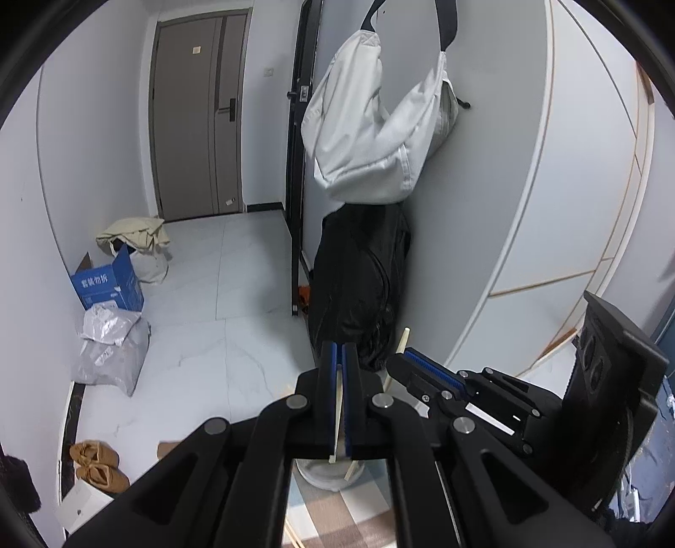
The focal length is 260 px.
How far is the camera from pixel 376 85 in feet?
1.084

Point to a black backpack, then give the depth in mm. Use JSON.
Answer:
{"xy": [358, 279], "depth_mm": 482}

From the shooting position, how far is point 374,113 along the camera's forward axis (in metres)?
0.349

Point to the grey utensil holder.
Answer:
(327, 476)

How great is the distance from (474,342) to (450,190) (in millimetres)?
290

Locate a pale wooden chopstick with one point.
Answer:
[337,425]

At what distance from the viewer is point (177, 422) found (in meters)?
0.717

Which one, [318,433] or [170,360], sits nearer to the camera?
[318,433]

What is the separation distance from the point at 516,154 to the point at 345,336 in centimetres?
47.1

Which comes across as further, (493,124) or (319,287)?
(319,287)

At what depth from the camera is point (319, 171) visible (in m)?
0.376

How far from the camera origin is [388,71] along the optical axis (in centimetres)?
35.3

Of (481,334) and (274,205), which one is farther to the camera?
(274,205)

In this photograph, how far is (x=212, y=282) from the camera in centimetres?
138.1

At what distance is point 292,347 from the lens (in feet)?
3.571

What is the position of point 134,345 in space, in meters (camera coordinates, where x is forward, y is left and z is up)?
(0.834, 0.849, -0.237)

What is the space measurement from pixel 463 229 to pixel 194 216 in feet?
7.733

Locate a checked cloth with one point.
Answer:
(337, 518)

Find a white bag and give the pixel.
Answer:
[375, 126]

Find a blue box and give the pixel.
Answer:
(108, 287)

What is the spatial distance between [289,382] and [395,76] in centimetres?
99.7

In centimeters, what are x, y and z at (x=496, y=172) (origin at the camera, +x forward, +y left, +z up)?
(28.3, -22.0, 16.0)

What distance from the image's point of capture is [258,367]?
982 millimetres
